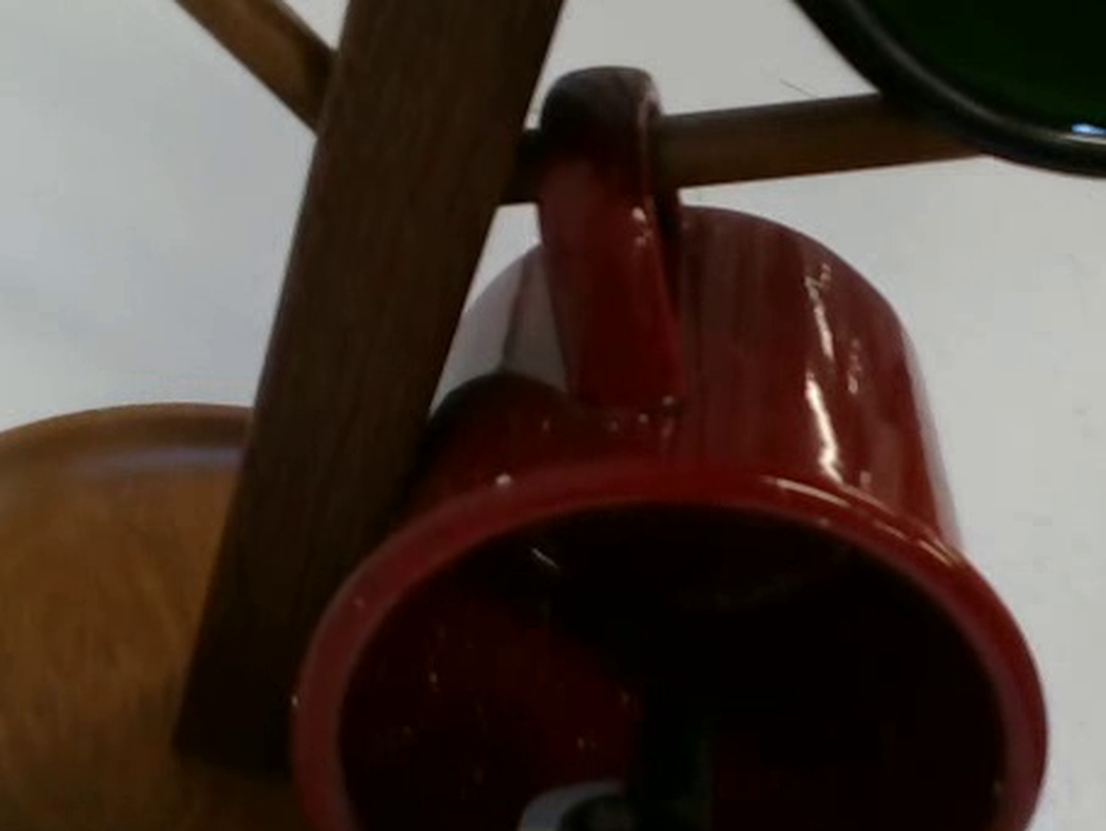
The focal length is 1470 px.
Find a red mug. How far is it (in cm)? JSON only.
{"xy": [688, 495], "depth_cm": 17.2}
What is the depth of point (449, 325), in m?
0.184
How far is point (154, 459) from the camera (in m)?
0.288
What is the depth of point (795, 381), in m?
0.194
